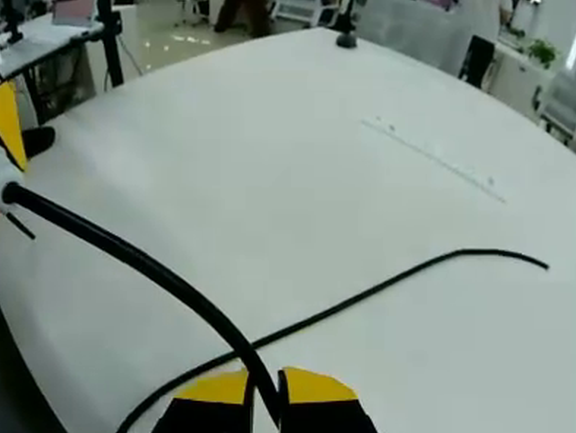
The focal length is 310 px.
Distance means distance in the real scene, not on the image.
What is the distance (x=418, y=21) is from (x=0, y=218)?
4.335 feet

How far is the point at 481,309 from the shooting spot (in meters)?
0.284

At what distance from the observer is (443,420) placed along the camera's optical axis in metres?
0.203

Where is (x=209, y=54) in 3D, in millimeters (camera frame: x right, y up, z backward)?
(-192, 419, -701)

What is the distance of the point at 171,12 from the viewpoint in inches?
135.94

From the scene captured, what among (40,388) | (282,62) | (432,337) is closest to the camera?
(40,388)

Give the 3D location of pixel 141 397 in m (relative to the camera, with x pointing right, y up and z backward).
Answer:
(-0.112, -0.144, -0.193)

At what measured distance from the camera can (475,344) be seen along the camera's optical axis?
0.837ft

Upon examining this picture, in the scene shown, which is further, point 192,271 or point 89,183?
point 89,183

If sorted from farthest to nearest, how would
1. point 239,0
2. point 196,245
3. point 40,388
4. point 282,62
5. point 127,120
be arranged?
point 239,0 → point 282,62 → point 127,120 → point 196,245 → point 40,388

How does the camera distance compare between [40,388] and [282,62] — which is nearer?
[40,388]

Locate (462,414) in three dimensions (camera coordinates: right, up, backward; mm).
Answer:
(166, -177, -205)

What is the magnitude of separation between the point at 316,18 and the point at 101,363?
2923 mm

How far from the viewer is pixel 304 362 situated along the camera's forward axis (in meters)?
0.235

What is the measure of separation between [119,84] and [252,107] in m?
0.426

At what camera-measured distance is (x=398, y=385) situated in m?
0.226

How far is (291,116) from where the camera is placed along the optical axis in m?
0.500

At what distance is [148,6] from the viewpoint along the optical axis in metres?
3.547

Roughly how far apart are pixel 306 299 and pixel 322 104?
0.391 metres

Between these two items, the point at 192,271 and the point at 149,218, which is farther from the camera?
the point at 149,218

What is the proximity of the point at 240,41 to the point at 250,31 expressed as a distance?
0.269 metres

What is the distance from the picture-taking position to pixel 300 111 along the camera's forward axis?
1.688 feet

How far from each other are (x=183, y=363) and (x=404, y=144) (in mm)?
454
